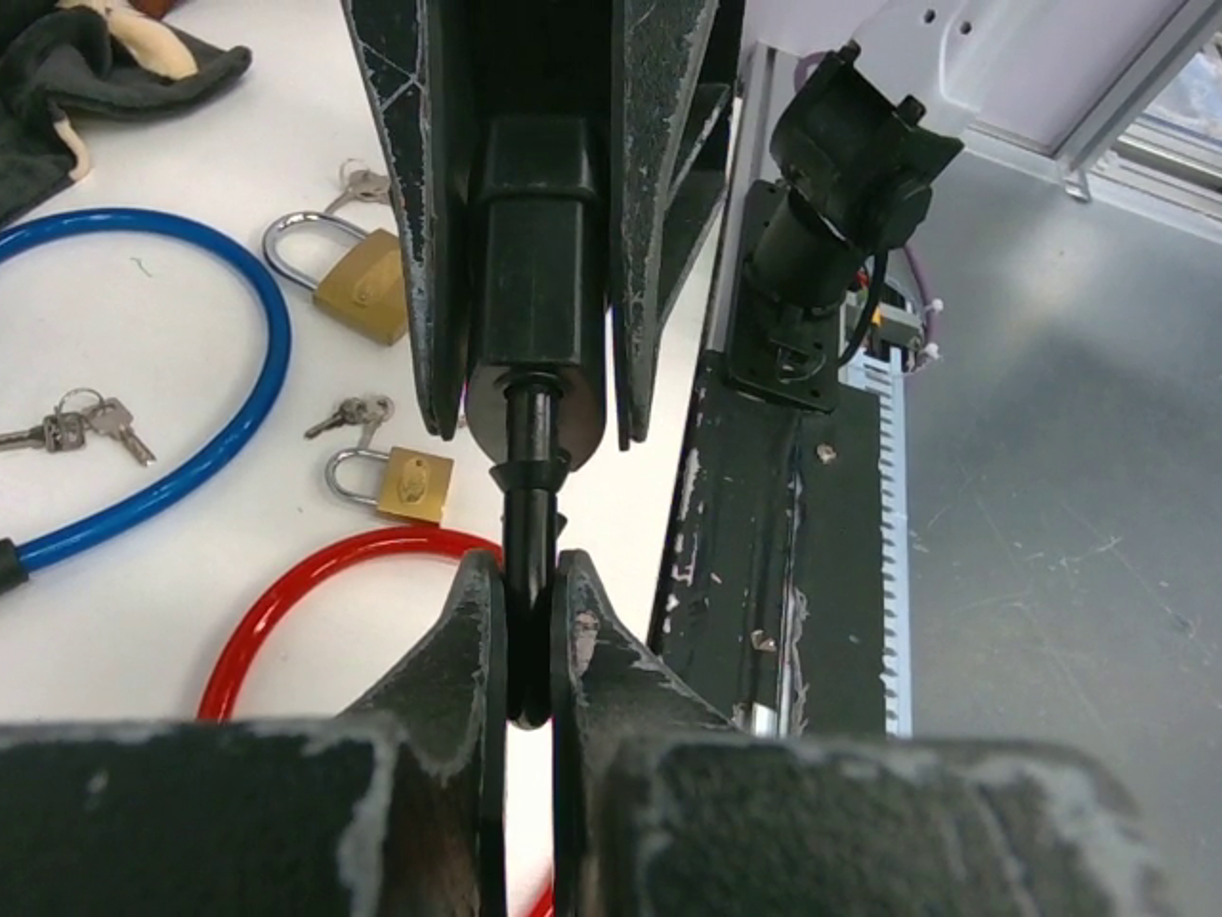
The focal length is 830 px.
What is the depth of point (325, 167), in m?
0.508
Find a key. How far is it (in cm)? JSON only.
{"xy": [107, 415], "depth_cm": 38.1}
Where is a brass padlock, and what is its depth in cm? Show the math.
Position in the image: (411, 495)
Opposite edges: (325, 466), (444, 492)
Apparent span = √((444 − 325)² + (492 − 466)²) = 122 px
Physical span ≈ 5.8 cm
Distance from the camera = focal length × physical span / apparent span = 830 × 5.8 / 122 = 39.5 cm
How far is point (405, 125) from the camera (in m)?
0.137
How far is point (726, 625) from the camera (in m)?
0.397
